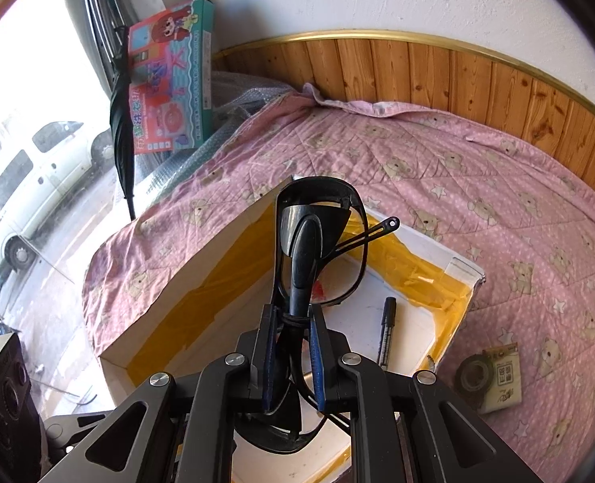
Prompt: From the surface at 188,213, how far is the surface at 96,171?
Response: 424.2 centimeters.

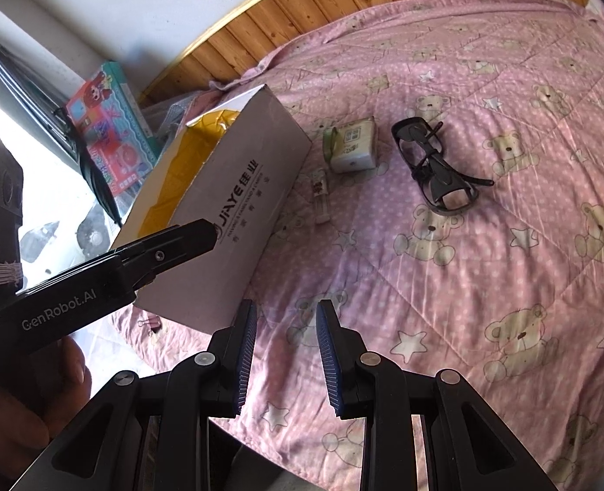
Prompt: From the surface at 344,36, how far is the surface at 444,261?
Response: 62.3 centimeters.

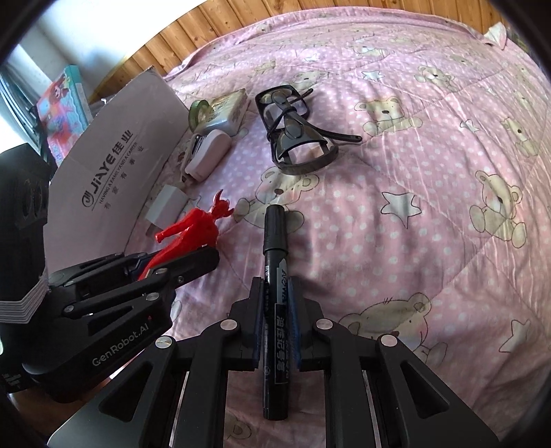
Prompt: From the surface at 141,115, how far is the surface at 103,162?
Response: 8.0 centimeters.

